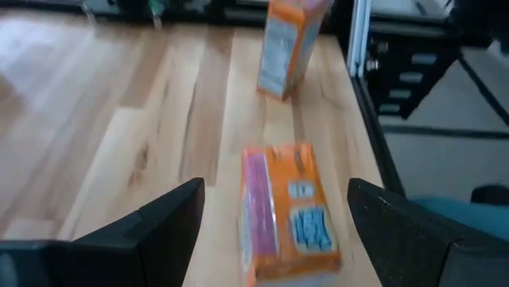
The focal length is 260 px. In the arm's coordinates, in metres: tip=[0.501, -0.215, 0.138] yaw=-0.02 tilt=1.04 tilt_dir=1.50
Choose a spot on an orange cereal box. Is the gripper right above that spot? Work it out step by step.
Orange cereal box: pixel (287, 211)
Where the gripper would land: (272, 215)
Gap right in the picture ≈ 0.008 m
Gap up in the picture ≈ 0.002 m
Picture right, in the arm's axes = (cos(yaw), sin(yaw)) = (cos(-0.02), sin(-0.02)) = (1.000, -0.020)
Picture up, in the arm's axes = (-sin(yaw), cos(yaw)) = (0.020, 1.000)
Move = gap right * picture right + gap up * picture up = 0.008 * (1.000, -0.020) + 0.002 * (0.020, 1.000) = (0.008, 0.002) m
Goal = tip + move = (0.501, -0.215) + (0.008, 0.002) = (0.509, -0.213) m
Length of the move = sqrt(0.008^2 + 0.002^2) = 0.008 m
Lined up (within 0.02 m)? 0.008 < 0.02, so yes
